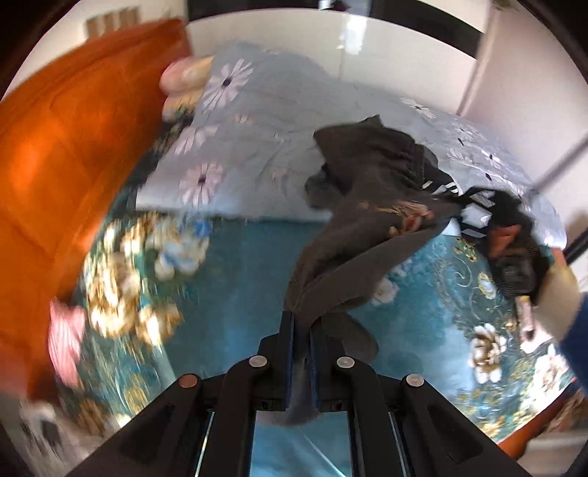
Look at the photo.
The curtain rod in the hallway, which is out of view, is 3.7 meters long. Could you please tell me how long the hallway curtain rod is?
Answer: 3.7 meters
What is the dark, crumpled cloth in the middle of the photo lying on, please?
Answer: A bed with floral bedding
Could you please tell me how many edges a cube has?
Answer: Twelve edges
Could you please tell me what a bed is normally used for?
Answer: A bed is normally used for sleeping or resting.
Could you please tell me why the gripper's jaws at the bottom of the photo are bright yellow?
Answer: The gripper's jaws are actually black, not bright yellow.
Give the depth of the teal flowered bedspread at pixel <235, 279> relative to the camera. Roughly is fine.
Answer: 457 millimeters
